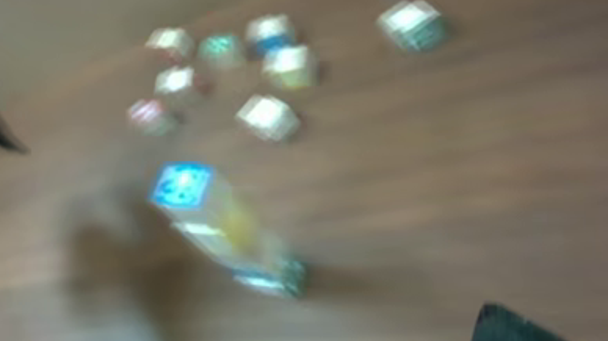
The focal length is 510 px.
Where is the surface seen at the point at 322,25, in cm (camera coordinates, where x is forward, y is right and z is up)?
(58.1, 1.9, 16.6)

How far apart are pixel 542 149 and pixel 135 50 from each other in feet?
1.871

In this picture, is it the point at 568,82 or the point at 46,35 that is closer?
the point at 568,82

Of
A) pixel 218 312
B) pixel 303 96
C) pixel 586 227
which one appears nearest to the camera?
pixel 586 227

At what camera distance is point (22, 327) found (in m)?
0.521

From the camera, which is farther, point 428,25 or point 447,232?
point 428,25

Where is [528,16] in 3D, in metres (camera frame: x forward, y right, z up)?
(0.469, 0.194, 0.136)

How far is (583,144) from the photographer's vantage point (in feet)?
1.278

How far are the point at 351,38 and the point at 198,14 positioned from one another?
0.274 m

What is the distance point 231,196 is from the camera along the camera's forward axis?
0.330 meters

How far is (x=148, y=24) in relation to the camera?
72.7cm

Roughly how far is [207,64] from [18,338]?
1.269 feet

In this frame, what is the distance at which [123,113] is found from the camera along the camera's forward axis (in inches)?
26.05

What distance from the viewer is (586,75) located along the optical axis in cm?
41.7

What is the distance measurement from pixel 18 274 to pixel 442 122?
503 millimetres

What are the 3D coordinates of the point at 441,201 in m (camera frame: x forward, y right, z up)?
(0.409, 0.102, -0.023)

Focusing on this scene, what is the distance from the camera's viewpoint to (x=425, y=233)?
40.0cm

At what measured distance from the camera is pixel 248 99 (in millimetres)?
567

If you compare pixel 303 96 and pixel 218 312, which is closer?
pixel 218 312

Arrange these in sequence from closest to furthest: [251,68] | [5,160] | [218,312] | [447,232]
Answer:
[447,232], [218,312], [251,68], [5,160]

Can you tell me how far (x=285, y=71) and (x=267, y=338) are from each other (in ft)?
0.866

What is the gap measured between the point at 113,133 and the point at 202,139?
16.3cm

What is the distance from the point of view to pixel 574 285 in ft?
1.132
